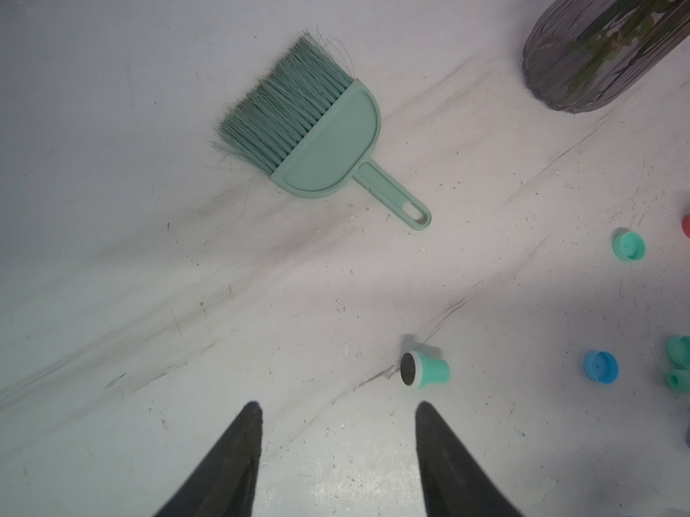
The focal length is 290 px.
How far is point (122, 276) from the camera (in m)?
0.236
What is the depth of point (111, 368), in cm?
22.6
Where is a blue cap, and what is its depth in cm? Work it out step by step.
Location: (600, 361)
Edges: (584, 363), (618, 370)
Span in pixels = sqrt((618 - 584)^2 + (370 - 363)^2) = 35 px
Actual span ≈ 3.2 cm
Distance from the camera = focal length * actual span / span in pixels = 290 * 3.2 / 35 = 26.5 cm
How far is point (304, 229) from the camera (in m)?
0.256
